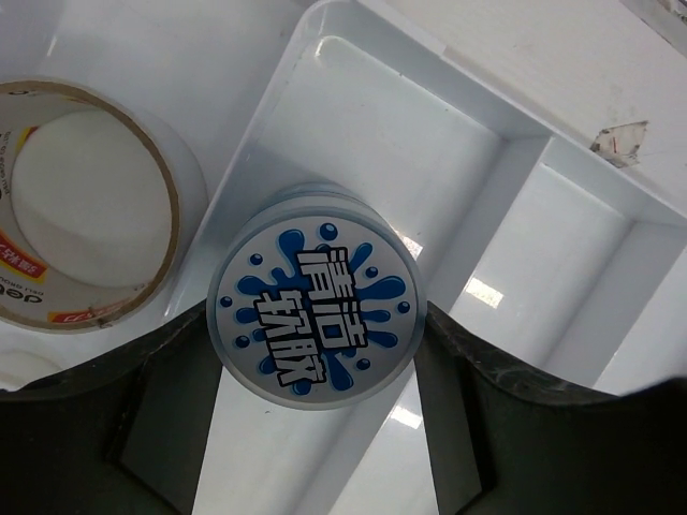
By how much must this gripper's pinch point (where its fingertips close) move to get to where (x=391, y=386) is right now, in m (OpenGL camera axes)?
(0.032, -0.043, -0.053)

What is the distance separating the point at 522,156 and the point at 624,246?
8.0 centimetres

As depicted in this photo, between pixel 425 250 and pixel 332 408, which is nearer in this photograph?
pixel 332 408

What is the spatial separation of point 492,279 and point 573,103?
0.089 meters

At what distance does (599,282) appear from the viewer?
208 millimetres

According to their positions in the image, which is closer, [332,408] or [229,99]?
[332,408]

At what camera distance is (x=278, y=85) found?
0.169 m

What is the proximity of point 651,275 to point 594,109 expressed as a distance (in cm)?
8.0

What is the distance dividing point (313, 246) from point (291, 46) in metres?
0.087

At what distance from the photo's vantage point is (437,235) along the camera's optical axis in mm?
195

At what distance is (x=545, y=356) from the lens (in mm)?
215

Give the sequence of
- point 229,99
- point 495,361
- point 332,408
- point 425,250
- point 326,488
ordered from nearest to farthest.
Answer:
point 495,361, point 332,408, point 229,99, point 425,250, point 326,488

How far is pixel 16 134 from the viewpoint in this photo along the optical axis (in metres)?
0.162

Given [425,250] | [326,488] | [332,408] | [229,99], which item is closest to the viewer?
[332,408]

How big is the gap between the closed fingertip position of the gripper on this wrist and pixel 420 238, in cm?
6.9

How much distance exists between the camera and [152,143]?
13.5cm

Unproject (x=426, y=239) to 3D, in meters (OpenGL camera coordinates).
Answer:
(0.042, 0.010, -0.195)

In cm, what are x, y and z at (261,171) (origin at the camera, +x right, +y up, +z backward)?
(-3.2, 3.9, -18.1)

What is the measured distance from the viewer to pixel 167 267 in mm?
144

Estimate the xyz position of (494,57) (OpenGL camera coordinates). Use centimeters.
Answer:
(7.0, 9.0, -18.4)

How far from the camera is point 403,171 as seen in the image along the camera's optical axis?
18.7 centimetres

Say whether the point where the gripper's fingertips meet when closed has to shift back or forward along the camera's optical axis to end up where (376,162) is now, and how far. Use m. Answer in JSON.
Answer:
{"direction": "forward", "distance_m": 0.036}

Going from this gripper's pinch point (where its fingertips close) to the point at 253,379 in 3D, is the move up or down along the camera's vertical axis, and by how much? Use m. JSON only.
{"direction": "down", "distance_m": 0.019}

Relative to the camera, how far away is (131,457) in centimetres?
7.8

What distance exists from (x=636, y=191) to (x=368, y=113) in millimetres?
114

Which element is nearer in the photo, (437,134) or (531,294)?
(437,134)
